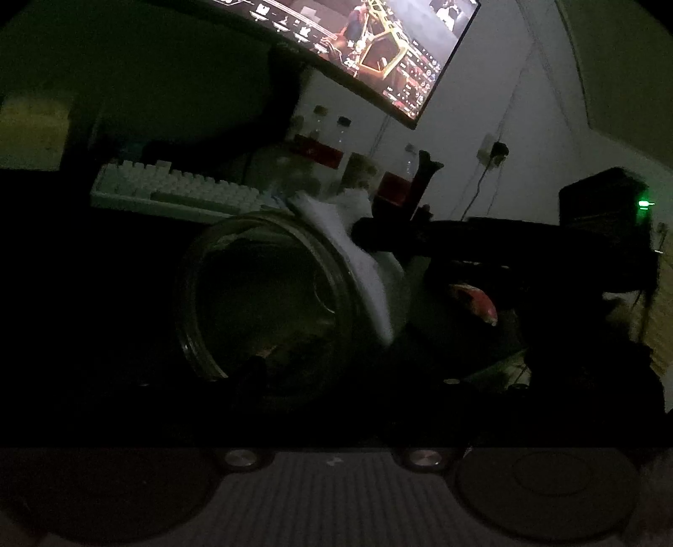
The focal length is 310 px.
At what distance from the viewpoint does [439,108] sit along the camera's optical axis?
2.768 feet

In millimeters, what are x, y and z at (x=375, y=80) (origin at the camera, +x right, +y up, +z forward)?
(69, 337, 421)

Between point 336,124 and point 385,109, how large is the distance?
0.737 ft

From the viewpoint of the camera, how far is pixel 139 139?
0.47 meters

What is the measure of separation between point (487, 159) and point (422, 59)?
2.699ft

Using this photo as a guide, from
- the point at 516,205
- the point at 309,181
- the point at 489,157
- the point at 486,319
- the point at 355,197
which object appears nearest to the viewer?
the point at 355,197

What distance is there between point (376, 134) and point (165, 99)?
557 mm

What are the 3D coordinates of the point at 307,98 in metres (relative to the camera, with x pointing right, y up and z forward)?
(-0.059, 0.445, 0.629)

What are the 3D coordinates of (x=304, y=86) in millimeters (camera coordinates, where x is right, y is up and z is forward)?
(-66, 465, 608)

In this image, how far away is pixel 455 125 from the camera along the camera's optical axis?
91.8 centimetres

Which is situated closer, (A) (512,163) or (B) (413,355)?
(B) (413,355)

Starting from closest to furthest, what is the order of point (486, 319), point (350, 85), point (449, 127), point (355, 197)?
point (355, 197) → point (350, 85) → point (486, 319) → point (449, 127)

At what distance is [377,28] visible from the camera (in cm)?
35.6

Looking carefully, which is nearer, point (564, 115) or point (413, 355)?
point (413, 355)

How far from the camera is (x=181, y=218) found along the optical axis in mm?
337

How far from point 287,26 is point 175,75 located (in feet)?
0.95

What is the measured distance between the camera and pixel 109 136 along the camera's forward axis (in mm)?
429

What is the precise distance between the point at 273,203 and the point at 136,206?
23.5 centimetres

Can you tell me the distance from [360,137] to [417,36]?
0.38m

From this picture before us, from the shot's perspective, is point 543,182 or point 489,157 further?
point 543,182

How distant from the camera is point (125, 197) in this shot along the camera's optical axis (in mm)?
286

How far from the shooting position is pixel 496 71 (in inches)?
34.15

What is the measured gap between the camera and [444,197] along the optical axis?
107.3cm
